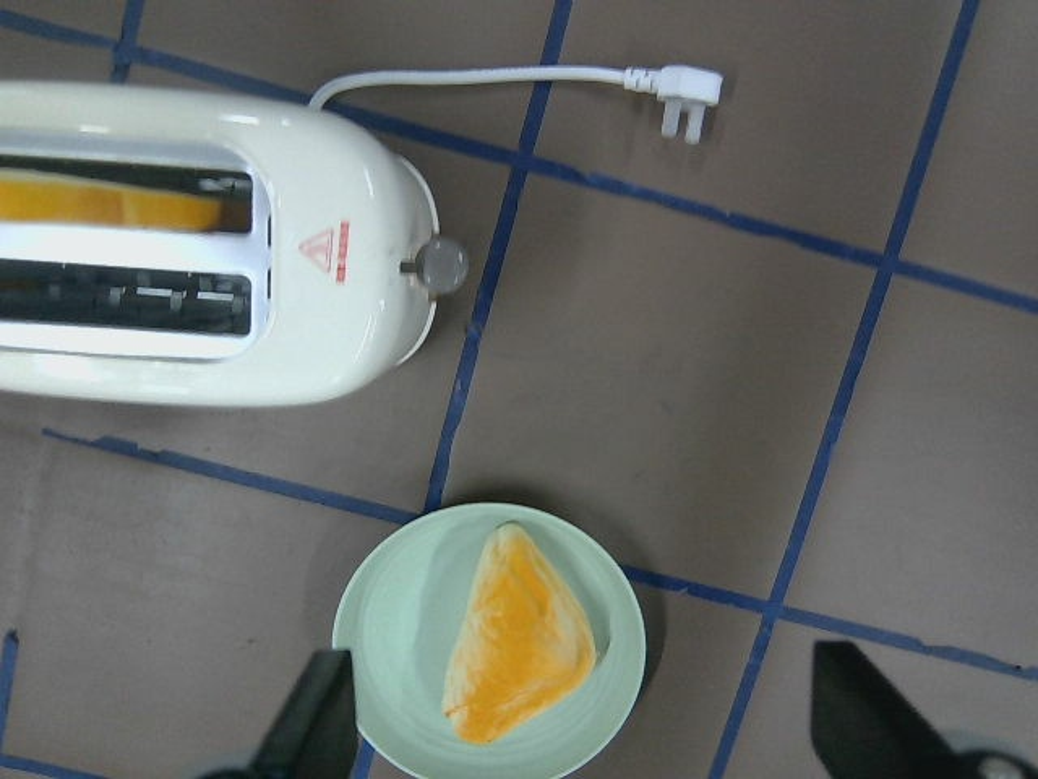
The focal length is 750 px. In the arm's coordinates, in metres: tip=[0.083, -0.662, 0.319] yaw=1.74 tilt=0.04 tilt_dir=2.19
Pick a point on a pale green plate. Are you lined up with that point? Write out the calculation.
Pale green plate: at (401, 609)
Spot straight below the gripper: (529, 440)
Offset right in the image: about -0.084 m
Offset up in the image: about -0.106 m
Image right, in the arm's axes = (cos(yaw), sin(yaw)) = (cos(1.74), sin(1.74)) = (-0.168, 0.986)
Image up, in the arm's axes = (-sin(yaw), cos(yaw)) = (-0.986, -0.168)
Move = offset right * image right + offset up * image up = -0.084 * (-0.168, 0.986) + (-0.106) * (-0.986, -0.168) = (0.119, -0.065) m
Target = tip + move = (0.083, -0.662) + (0.119, -0.065) = (0.202, -0.727) m
Length of the move = sqrt(0.119^2 + (-0.065)^2) = 0.136 m
Lined up (within 0.02 m)? 0.136 >= 0.02, so no
